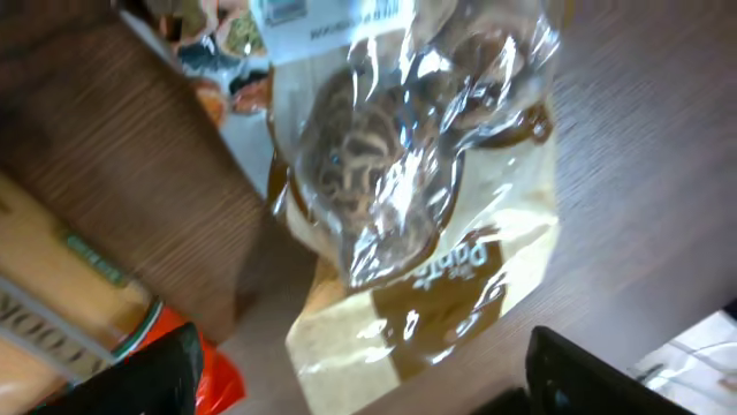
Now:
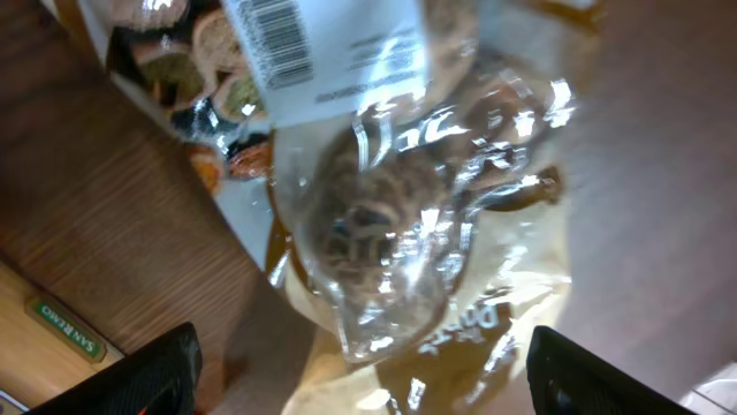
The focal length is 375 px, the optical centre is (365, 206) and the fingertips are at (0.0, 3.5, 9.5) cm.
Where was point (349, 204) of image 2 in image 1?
[344, 136]
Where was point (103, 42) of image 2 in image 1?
out of view
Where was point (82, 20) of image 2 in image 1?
out of view
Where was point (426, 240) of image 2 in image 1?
[416, 171]
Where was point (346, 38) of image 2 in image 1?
out of view
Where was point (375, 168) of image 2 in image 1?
[367, 103]
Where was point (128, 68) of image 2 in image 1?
[135, 4]
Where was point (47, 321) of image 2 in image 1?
[74, 250]
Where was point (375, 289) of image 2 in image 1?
[369, 217]
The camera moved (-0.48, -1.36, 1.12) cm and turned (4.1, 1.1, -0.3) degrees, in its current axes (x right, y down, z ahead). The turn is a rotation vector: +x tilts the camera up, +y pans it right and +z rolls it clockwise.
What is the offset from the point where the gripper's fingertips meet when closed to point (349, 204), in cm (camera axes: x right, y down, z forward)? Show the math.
Same point in image 1: (344, 136)
Lens distortion: small
Without the rotation = (344, 136) rotated by (-4.1, -1.1, 0.3) degrees = (337, 163)
Shift in y = 163 - 204 = -41 px
Pixels from centre = 163 - 206 = -43 px
Depth = (focal length · move down - pixels from centre · move ahead) / shift = (375 · (-1.36) - (-43) · 1.12) / (-41) = (-510 - (-48.16)) / (-41) = -461.84 / (-41) = 11.3 cm
Right of the camera = (x - centre x) · depth / focal length = (349 - 365) · 11.3 / 375 = -0.5 cm
Down from the camera = (y - centre y) · depth / focal length = (204 - 206) · 11.3 / 375 = -0.1 cm
Offset = (right, down, depth) - fingertips = (-0.5, -0.1, 11.3) - (0.0, 3.5, 9.5) = (-0.5, -3.6, 1.8) cm
If I closed now, would that point be between the fingertips? no
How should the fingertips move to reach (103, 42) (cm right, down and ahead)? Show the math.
Same point in image 1: out of view, so can't triangulate
Depth ≈ 9.5 cm
Right of the camera = (x - centre x) · depth / focal length = (103 - 365) · 9.5 / 375 = -6.6 cm
Down from the camera = (y - centre y) · depth / focal length = (42 - 206) · 9.5 / 375 = -4.2 cm
Offset = (right, down, depth) - fingertips = (-6.6, -4.2, 9.5) - (0.0, 3.5, 9.5) = (-6.6, -7.7, 0.0) cm
If I closed now, would that point be between the fingertips? no
